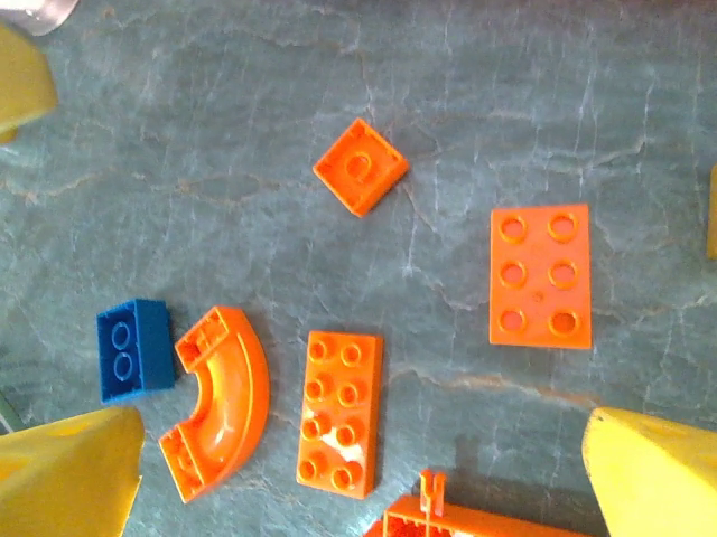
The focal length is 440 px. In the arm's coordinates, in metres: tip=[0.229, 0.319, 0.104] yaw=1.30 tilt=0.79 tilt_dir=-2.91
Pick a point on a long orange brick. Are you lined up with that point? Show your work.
Long orange brick: pixel (338, 408)
Going straight down, the gripper lands at: (463, 399)
Offset right in the image ≈ -0.049 m
Offset up in the image ≈ -0.004 m
Image right, in the arm's axes = (cos(yaw), sin(yaw)) = (cos(1.30), sin(1.30)) = (0.267, 0.964)
Image up, in the arm's axes = (-sin(yaw), cos(yaw)) = (-0.964, 0.267)
Move = offset right × image right + offset up × image up = -0.049 × (0.267, 0.964) + (-0.004) × (-0.964, 0.267) = (-0.009, -0.048) m
Target = tip + move = (0.229, 0.319) + (-0.009, -0.048) = (0.220, 0.271) m
Length of the move = √((-0.009)² + (-0.048)²) = 0.049 m
Lined up (within 0.02 m)? 0.049 ≥ 0.02, so no
